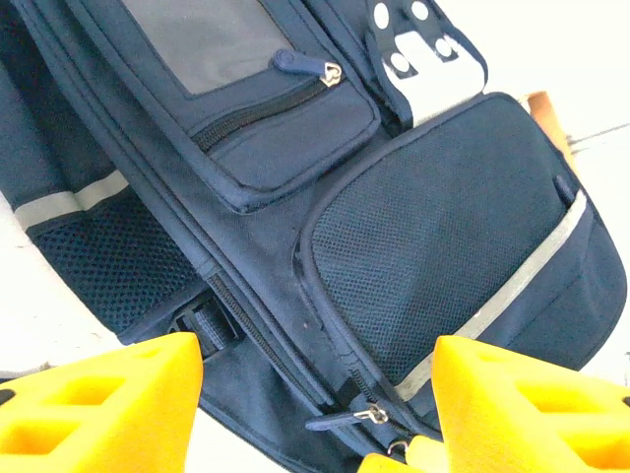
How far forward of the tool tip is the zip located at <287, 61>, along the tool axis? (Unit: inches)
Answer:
6.7 in or so.
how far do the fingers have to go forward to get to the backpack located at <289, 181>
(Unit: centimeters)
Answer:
Roughly 11.4 cm.
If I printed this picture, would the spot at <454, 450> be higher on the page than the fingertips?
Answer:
No.
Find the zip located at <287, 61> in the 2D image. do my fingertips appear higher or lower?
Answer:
In the 2D image, the fingertips appear lower than the zip located at <287, 61>.
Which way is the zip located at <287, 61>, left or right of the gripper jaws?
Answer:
Left!
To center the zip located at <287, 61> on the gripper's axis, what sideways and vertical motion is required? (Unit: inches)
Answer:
Move 0.7 in to the left and 2.0 in up.
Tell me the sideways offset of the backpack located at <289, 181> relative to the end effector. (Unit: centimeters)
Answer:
Probably 1.5 cm to the left.
